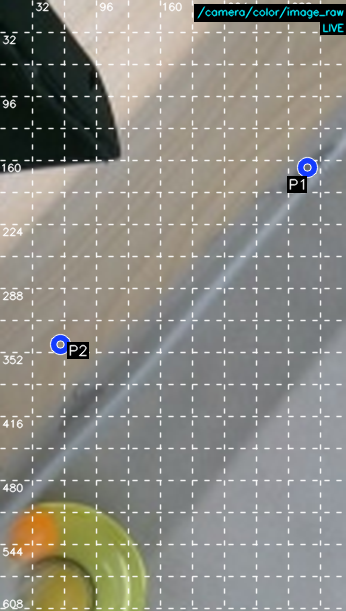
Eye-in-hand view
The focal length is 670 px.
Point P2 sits 37.2 cm from the camera.
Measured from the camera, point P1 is 20.4 cm away.
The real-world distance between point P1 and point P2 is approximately 20.5 cm.
